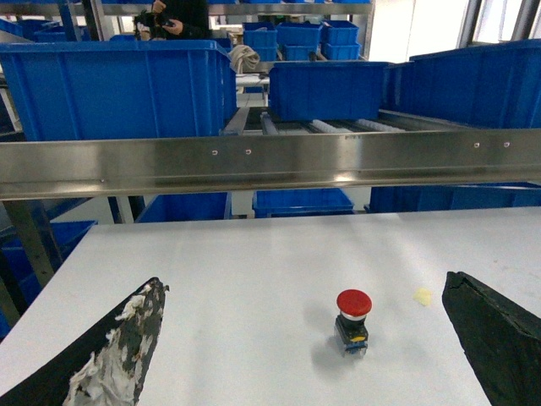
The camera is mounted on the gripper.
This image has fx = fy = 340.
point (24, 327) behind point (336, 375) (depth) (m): 0.065
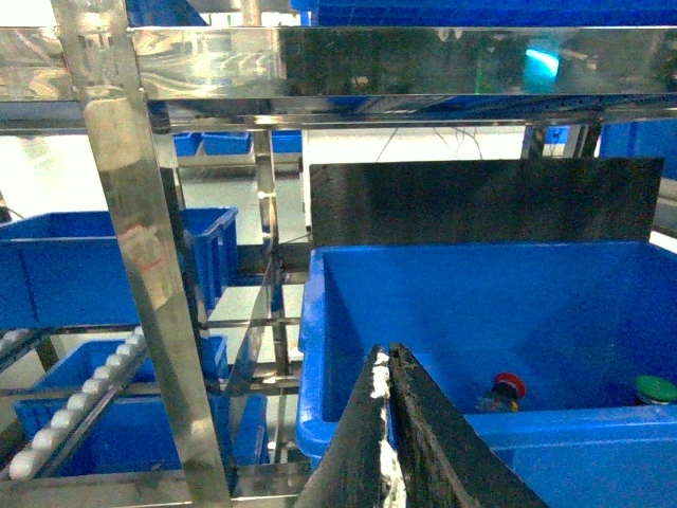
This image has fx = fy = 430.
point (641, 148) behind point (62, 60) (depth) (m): 0.744
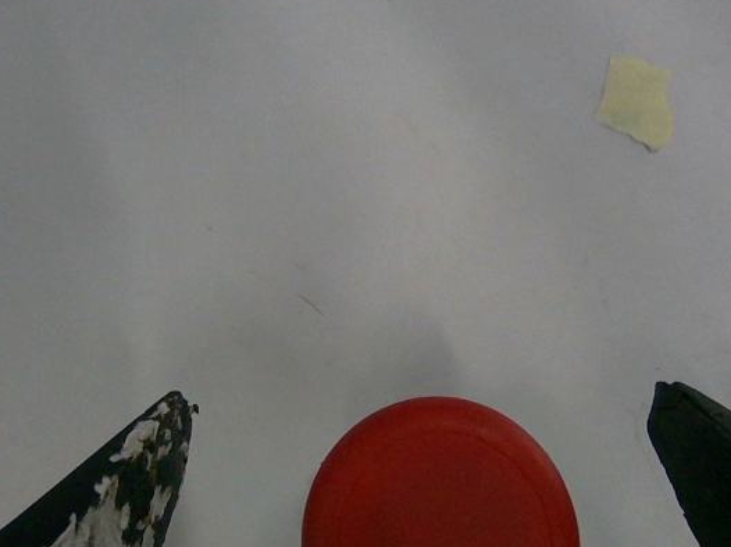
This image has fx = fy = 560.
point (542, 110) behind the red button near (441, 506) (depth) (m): 0.100
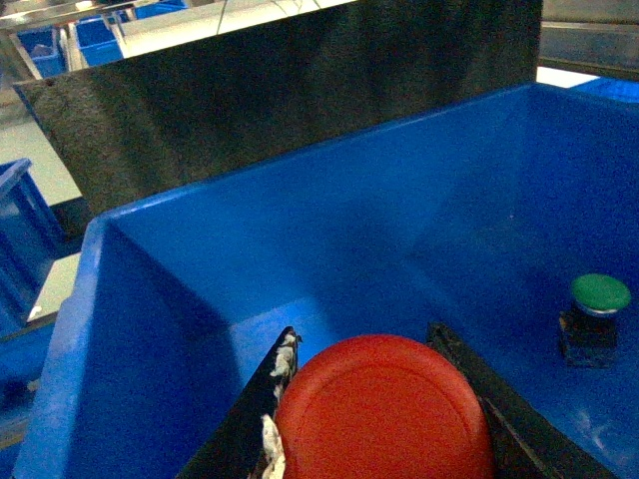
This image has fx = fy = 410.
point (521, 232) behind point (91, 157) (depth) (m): 0.151
